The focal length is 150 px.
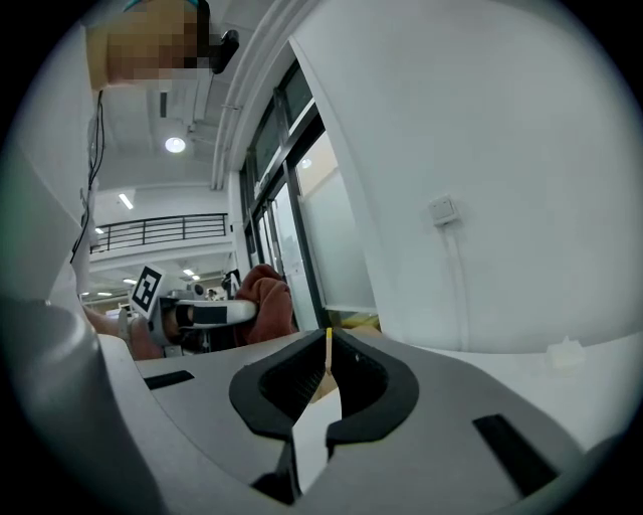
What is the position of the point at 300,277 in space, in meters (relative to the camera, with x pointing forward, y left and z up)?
(1.705, 0.293, -0.260)

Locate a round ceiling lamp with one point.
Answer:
(176,146)

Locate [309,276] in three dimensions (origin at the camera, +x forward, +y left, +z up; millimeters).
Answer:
(1526, 169, -222)

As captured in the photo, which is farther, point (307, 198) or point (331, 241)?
point (307, 198)

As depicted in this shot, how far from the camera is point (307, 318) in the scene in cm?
169.0

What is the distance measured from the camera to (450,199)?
40.5 cm

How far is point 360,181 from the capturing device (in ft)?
2.22

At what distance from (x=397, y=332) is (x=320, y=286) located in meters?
1.01

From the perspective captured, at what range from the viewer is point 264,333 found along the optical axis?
163 millimetres

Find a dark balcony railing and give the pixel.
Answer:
(162, 230)

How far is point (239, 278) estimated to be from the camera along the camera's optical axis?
323.2 centimetres

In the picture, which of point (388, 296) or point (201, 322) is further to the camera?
point (388, 296)

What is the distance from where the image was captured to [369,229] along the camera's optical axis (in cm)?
66.7

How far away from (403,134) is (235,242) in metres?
3.87

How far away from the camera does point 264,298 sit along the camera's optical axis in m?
0.18

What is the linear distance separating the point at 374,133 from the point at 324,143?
3.056 ft

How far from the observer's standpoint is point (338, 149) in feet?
2.45

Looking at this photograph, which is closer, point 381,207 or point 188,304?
point 188,304

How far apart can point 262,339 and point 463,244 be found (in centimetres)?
59.6
